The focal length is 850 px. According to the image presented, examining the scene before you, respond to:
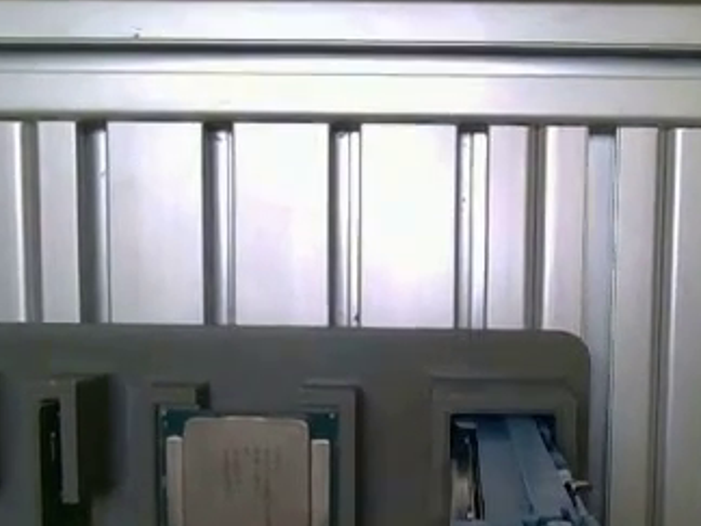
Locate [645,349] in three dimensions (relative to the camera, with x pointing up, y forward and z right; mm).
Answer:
(-27, 257, 93)

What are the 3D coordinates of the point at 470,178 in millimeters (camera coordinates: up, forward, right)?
(26, 265, 38)

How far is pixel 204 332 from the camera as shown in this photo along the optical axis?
0.266 metres

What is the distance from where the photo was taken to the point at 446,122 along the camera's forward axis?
266 millimetres

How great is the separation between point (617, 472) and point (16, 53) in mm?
230

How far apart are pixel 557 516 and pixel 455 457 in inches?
3.05

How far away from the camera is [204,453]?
9.89 inches

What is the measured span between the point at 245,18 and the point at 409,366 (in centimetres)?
11.8

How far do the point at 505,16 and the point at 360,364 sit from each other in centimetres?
11.5

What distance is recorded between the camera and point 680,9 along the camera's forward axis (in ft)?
0.836

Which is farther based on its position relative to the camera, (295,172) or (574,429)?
(295,172)

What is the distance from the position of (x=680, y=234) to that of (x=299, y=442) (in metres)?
0.133

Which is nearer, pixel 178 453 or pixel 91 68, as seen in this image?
pixel 178 453

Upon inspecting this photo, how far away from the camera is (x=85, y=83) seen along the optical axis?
0.280 m

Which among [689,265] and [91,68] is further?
[91,68]

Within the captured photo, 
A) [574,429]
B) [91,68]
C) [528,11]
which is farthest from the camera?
[91,68]

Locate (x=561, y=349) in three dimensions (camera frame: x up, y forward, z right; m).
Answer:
(-0.027, 0.255, 0.065)

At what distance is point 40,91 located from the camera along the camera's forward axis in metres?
0.281

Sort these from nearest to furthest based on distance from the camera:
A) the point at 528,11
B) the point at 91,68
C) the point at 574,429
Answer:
the point at 574,429 < the point at 528,11 < the point at 91,68

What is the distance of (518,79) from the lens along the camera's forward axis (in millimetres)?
262

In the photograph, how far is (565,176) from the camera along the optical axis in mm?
261

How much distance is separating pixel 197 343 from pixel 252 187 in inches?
2.01

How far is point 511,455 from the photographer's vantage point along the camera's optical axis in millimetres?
171
